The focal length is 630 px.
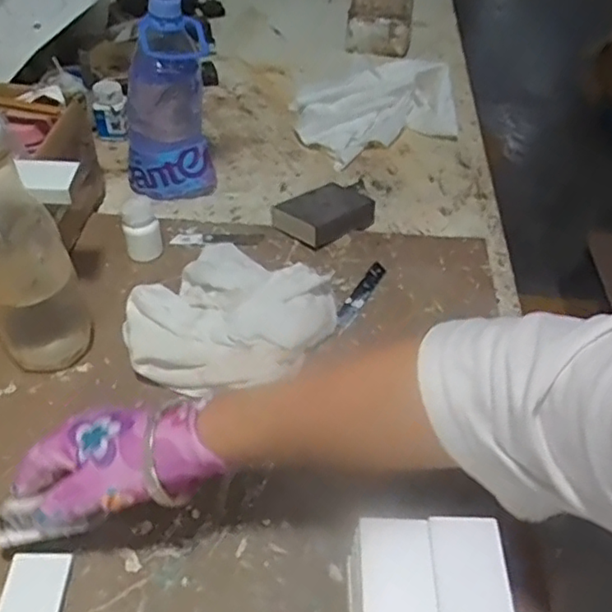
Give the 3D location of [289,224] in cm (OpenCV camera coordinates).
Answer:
(-1.8, -9.2, 70.5)

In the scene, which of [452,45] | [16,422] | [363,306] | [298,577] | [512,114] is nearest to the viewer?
[298,577]

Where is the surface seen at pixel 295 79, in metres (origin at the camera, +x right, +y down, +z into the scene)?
(-0.017, -0.376, 1.046)

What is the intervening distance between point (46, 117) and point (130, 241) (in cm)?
15.7

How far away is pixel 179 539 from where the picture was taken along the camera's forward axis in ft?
1.529

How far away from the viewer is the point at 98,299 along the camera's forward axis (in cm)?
64.2

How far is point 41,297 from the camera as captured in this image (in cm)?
51.5

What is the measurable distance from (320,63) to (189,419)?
0.882m

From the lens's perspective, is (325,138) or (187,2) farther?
(187,2)

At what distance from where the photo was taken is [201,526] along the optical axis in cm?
47.4

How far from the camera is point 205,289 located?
603 mm

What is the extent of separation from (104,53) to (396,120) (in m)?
0.462

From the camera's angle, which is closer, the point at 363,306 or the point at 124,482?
the point at 124,482

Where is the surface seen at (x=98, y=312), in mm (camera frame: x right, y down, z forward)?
(-207, 7, 627)

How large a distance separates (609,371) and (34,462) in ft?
1.187

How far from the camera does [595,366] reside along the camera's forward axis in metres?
0.281

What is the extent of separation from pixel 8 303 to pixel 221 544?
25.4cm

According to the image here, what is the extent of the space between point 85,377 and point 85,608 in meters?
0.204

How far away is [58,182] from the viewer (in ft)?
1.763

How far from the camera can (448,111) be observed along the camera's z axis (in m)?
0.901

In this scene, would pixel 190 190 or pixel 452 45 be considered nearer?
pixel 190 190

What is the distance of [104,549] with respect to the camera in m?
0.460

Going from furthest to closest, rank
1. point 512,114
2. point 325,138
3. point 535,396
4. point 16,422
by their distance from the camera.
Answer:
point 512,114, point 325,138, point 16,422, point 535,396
